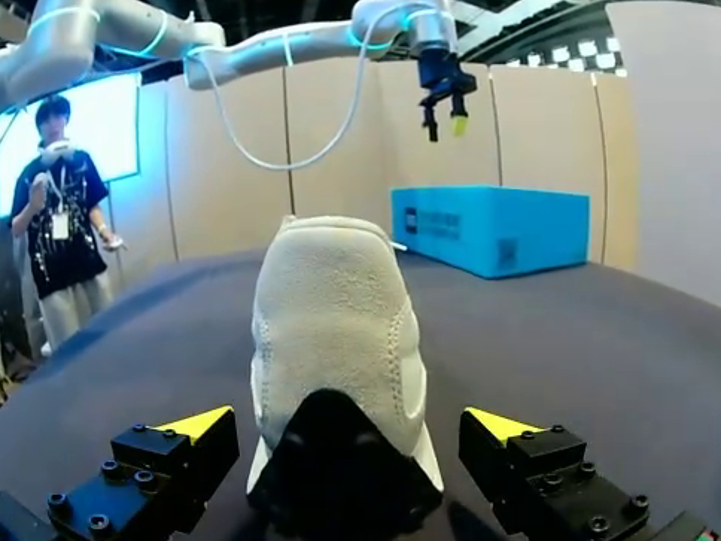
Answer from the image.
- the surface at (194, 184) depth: 1.69 m
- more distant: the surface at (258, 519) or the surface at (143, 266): the surface at (143, 266)
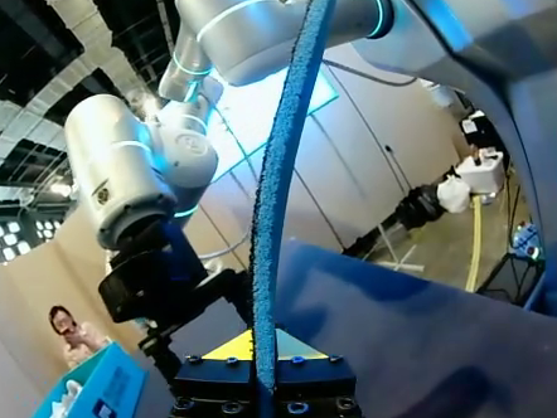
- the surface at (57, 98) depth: 3.18 m
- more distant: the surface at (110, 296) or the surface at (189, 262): the surface at (189, 262)
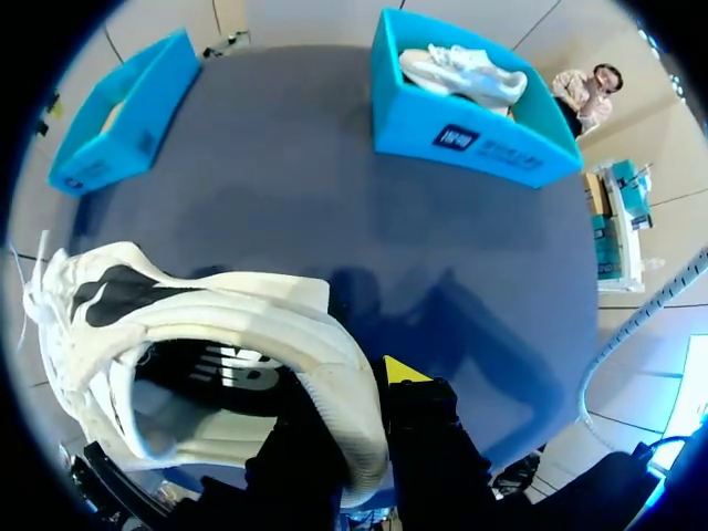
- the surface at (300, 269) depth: 0.29 m
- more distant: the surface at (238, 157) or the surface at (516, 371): the surface at (516, 371)
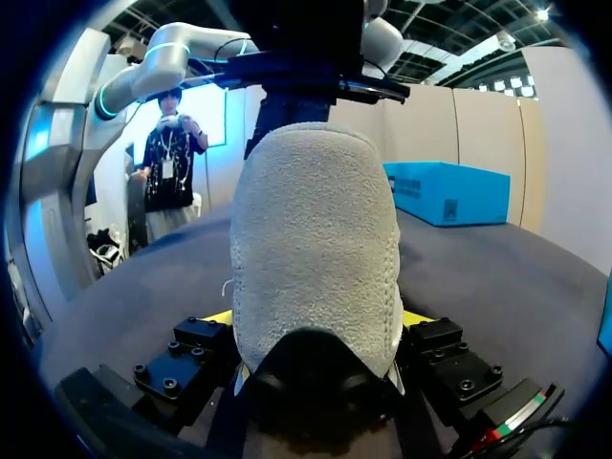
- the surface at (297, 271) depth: 0.07 m
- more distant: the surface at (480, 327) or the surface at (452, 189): the surface at (452, 189)
